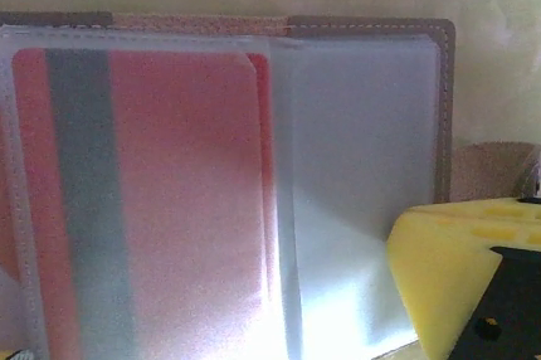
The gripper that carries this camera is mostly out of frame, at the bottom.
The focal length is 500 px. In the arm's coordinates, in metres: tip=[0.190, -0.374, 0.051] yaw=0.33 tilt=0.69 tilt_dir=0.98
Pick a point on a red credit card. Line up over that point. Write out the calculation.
Red credit card: pixel (159, 257)
Spot straight below the gripper: (220, 310)
Offset right in the picture ≈ -0.015 m
Offset up in the picture ≈ 0.015 m
Picture right, in the arm's axes = (cos(yaw), sin(yaw)) = (cos(0.33), sin(0.33)) = (0.946, 0.324)
Picture up, in the arm's axes = (-sin(yaw), cos(yaw)) = (-0.324, 0.946)
Move = offset right · picture right + offset up · picture up = -0.015 · (0.946, 0.324) + 0.015 · (-0.324, 0.946) = (-0.019, 0.009) m
New position = tip + move = (0.190, -0.374) + (-0.019, 0.009) = (0.171, -0.365) m
Length of the move = √((-0.019)² + 0.009²) = 0.021 m
Already lined up (within 0.02 m)? 0.021 ≥ 0.02, so no
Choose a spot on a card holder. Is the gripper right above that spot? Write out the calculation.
Card holder: pixel (373, 144)
Spot straight below the gripper: (220, 310)
Offset right in the picture ≈ 0.048 m
Offset up in the picture ≈ 0.039 m
Picture right, in the arm's axes = (cos(yaw), sin(yaw)) = (cos(0.33), sin(0.33)) = (0.946, 0.324)
Picture up, in the arm's axes = (-sin(yaw), cos(yaw)) = (-0.324, 0.946)
Move = offset right · picture right + offset up · picture up = 0.048 · (0.946, 0.324) + 0.039 · (-0.324, 0.946) = (0.033, 0.052) m
New position = tip + move = (0.190, -0.374) + (0.033, 0.052) = (0.223, -0.322) m
Length of the move = √(0.033² + 0.052²) = 0.062 m
Lined up (within 0.02 m)? 0.062 ≥ 0.02, so no
